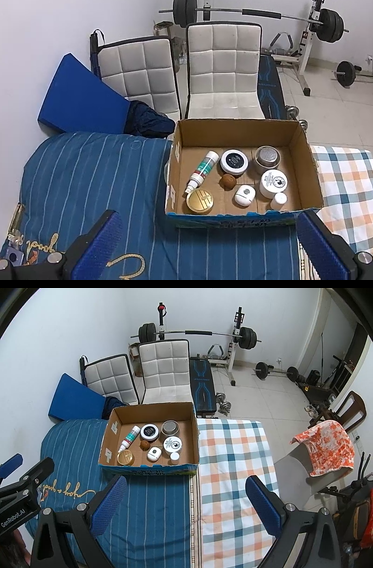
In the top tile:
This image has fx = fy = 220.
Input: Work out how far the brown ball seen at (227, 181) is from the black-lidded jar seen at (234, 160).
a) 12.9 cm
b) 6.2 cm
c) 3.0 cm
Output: b
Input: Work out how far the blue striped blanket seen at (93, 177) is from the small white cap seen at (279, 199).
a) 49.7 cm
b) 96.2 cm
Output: a
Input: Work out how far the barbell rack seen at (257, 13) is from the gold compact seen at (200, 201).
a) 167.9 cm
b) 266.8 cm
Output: a
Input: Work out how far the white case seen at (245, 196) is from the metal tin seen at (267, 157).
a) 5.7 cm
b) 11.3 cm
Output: b
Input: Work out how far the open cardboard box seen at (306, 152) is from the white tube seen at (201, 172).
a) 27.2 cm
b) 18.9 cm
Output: a
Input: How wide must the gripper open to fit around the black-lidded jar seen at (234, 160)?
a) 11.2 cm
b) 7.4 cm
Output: b
